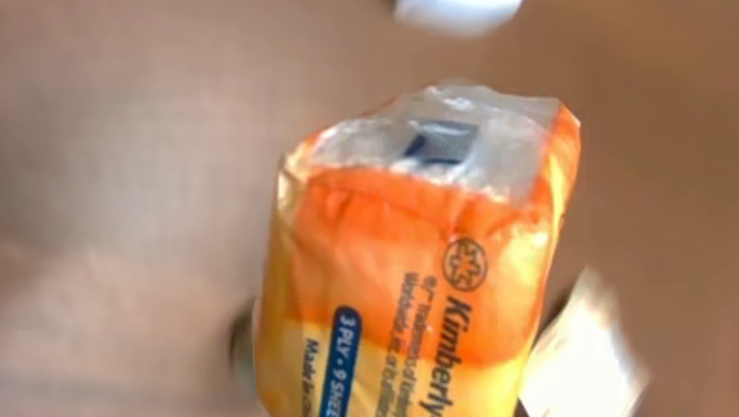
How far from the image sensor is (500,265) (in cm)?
6.8

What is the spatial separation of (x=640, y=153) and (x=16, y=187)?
52.5 centimetres

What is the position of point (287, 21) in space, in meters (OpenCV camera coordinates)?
(-0.054, -0.123, 0.402)

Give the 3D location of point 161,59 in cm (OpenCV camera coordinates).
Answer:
(-12.4, -8.8, 36.2)

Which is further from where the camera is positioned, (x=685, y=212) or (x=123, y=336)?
(x=685, y=212)

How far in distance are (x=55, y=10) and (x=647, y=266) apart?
546 millimetres

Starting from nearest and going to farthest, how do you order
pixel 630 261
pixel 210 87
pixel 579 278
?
pixel 210 87, pixel 579 278, pixel 630 261

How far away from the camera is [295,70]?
1.329ft

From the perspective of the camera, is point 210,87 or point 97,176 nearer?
point 97,176

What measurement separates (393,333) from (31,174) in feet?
1.053

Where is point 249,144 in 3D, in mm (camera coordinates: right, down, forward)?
(-76, -41, 391)

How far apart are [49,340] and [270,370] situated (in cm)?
31.0

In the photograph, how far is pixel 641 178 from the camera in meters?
0.592

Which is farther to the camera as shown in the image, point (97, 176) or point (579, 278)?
point (579, 278)

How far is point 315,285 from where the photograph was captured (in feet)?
0.239

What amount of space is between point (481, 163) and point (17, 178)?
32.1cm

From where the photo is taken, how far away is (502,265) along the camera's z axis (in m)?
0.068

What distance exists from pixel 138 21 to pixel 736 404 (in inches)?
28.51

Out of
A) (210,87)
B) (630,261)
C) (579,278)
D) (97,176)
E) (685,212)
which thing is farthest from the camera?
(685,212)

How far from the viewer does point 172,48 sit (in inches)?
14.37

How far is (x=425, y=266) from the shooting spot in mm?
68

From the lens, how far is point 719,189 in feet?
2.172

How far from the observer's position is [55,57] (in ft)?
1.094
